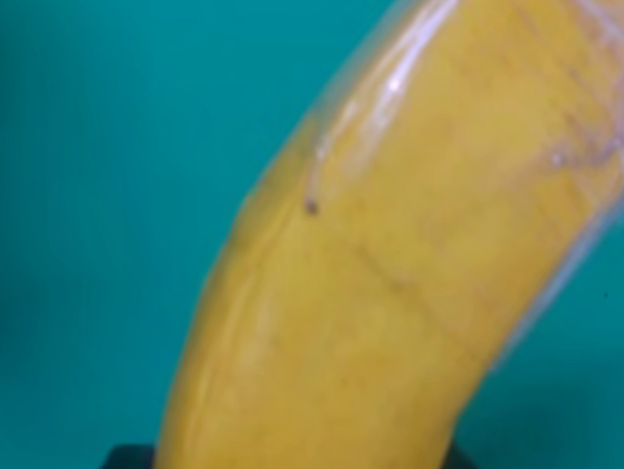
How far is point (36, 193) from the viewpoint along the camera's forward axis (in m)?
0.299

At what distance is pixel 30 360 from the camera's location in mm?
297

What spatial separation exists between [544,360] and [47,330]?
0.561 feet

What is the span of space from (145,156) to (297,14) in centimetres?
7.2

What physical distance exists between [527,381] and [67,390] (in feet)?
0.517

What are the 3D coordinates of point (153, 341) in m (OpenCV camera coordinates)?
(-0.054, 0.036, 0.304)

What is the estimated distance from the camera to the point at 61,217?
300 millimetres

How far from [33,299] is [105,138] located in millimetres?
59

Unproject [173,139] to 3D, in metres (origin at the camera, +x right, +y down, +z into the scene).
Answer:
(-0.047, -0.032, 0.307)

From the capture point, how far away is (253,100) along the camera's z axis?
31.2cm

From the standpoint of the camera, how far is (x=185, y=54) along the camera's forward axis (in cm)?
30.9

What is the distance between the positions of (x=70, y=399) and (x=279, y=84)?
12.8 centimetres

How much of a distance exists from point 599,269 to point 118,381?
6.74 inches

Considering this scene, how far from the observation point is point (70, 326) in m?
0.299

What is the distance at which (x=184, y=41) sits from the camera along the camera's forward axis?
0.309 meters

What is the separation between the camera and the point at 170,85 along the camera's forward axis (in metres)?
0.308

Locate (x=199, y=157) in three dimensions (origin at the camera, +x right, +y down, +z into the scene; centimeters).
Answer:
(-3.8, -2.6, 30.8)

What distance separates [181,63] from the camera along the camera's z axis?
30.8 cm
